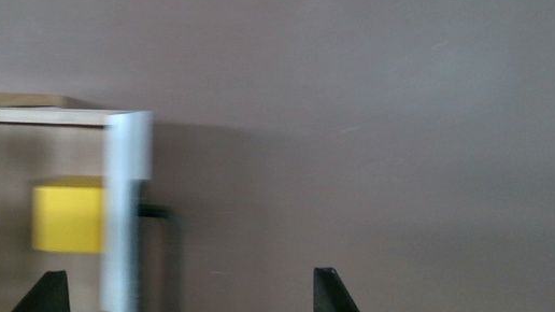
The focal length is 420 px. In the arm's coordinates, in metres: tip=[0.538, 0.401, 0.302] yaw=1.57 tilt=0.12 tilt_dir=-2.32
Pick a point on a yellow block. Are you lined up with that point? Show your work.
Yellow block: pixel (69, 211)
Spot straight below the gripper: (231, 167)
Gap right in the picture ~ -0.105 m
Gap up in the picture ~ -0.005 m
Picture right, in the arm's axes = (cos(yaw), sin(yaw)) = (cos(1.57), sin(1.57)) = (0.001, 1.000)
Picture up, in the arm's axes = (-sin(yaw), cos(yaw)) = (-1.000, 0.001)
Move = gap right * picture right + gap up * picture up = -0.105 * (0.001, 1.000) + (-0.005) * (-1.000, 0.001) = (0.005, -0.105) m
Goal = tip + move = (0.538, 0.401) + (0.005, -0.105) = (0.543, 0.296) m
Length of the move = sqrt(0.005**2 + (-0.105)**2) = 0.105 m
Lined up (within 0.02 m)? 0.105 >= 0.02, so no
